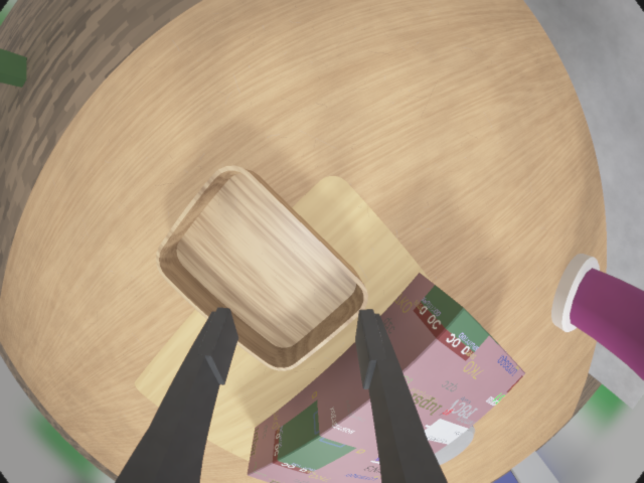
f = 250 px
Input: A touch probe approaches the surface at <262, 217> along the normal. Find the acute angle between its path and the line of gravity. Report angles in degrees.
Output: 0°
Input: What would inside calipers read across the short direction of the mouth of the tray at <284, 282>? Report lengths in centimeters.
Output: 7.3 cm
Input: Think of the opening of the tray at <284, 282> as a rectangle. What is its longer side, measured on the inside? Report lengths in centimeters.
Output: 10.2 cm
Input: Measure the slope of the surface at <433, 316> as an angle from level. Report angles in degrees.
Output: 90°
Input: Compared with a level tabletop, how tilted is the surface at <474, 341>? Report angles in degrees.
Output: 0°
